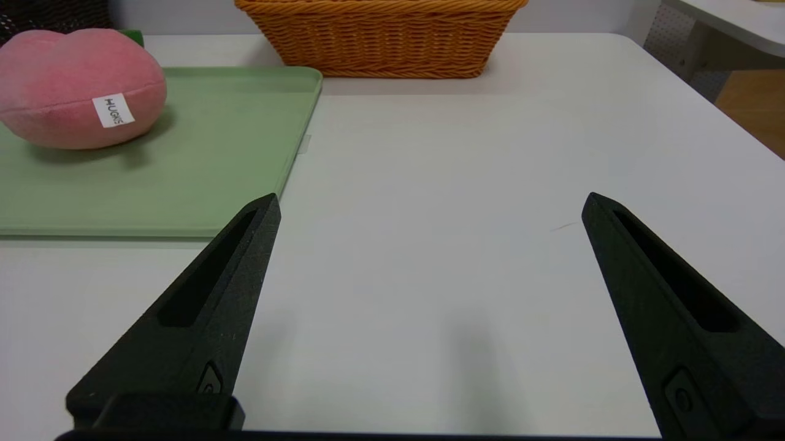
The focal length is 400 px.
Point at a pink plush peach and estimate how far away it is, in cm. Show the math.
Position in the image: (83, 83)
Endpoints: (83, 30), (83, 149)
Apparent span = 149 - 30 = 119 px
Physical span: about 9.4 cm
Distance from the camera = focal length * physical span / apparent span = 400 * 9.4 / 119 = 31.6 cm
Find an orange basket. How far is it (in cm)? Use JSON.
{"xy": [388, 38], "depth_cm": 40.9}
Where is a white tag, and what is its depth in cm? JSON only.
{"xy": [110, 105], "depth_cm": 29.4}
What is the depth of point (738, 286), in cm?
23.0
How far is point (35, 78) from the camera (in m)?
0.279
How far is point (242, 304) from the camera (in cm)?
9.1
